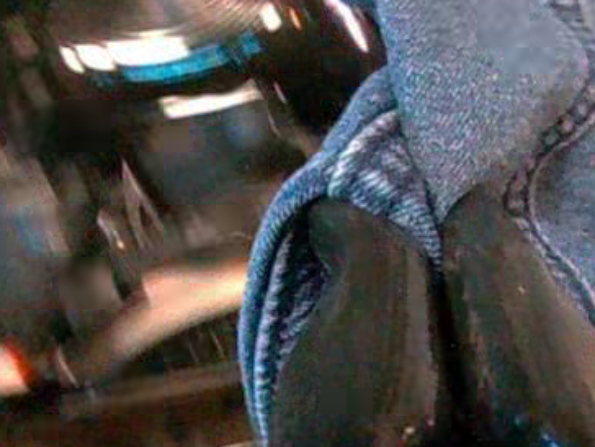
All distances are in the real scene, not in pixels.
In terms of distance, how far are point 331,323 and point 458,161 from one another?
0.113 ft

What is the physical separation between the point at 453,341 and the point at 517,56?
2.27 inches

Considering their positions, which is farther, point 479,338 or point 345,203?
point 345,203

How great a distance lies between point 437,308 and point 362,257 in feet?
0.034

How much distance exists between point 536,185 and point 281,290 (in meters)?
0.043

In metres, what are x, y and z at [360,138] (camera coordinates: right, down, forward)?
(0.009, -0.012, 0.094)

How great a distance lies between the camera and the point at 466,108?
0.096 meters

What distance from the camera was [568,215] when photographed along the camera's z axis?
0.105 m

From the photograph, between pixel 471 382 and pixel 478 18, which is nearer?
pixel 471 382

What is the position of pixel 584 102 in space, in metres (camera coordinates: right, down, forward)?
(0.051, -0.021, 0.111)

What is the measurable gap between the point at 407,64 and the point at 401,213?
0.027 meters

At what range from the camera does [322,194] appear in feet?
0.302

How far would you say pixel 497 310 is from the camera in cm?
6.6

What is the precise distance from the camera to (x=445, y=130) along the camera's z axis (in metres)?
0.093

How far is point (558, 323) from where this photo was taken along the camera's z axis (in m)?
0.066

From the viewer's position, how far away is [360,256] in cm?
7.7

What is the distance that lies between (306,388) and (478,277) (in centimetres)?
2.2

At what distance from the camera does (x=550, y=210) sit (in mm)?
103

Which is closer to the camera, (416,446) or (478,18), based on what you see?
(416,446)

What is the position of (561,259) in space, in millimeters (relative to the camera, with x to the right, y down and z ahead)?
(41, 6, 98)

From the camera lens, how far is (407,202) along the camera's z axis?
0.284ft
